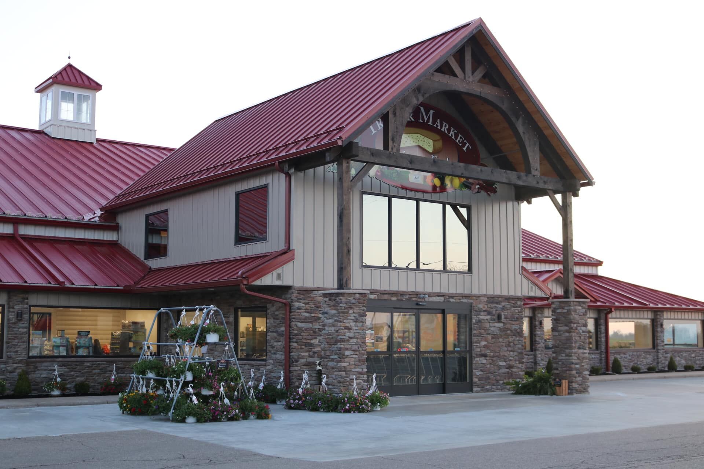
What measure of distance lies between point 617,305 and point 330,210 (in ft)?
51.9

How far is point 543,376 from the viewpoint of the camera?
2123cm

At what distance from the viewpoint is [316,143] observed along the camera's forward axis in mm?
17766

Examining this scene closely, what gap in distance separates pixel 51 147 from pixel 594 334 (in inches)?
865

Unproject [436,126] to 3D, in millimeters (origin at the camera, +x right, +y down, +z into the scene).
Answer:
(2343, -2983, 21734)

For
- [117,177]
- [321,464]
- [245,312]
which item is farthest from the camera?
[117,177]

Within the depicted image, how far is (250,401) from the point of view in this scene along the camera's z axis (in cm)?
1560

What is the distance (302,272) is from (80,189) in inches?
456

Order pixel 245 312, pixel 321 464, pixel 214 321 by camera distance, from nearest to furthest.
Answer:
pixel 321 464
pixel 214 321
pixel 245 312

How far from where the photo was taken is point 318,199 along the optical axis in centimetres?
1914

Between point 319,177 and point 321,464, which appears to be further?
point 319,177

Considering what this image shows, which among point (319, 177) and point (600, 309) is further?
point (600, 309)

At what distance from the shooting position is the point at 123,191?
25.6m

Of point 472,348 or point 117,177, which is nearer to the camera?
point 472,348

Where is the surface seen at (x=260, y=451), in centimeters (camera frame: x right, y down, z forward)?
(-133, 314, 1132)

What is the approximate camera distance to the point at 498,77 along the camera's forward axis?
20.8 metres

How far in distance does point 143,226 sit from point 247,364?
22.3ft

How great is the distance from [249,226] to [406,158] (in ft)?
14.4

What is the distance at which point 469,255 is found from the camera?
2223cm

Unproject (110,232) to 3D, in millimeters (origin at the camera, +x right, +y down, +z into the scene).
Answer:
(-7767, -65, 25219)

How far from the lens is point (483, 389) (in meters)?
22.0

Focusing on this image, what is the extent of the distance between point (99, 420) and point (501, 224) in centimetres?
1288

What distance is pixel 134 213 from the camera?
24719 millimetres
